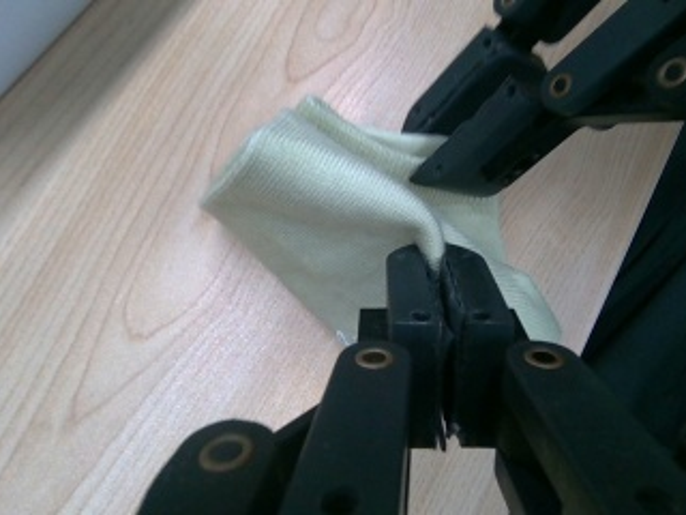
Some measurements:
From the knit fabric located at [337, 215] to point [663, 408] it is 19 cm.
The estimated depth of point [318, 325] from the camera is 15 cm.
The nearer to the camera, of point [663, 408] and the knit fabric located at [337, 215], is the knit fabric located at [337, 215].
From where the picture was taken, point [597, 342] is about 22 cm away.
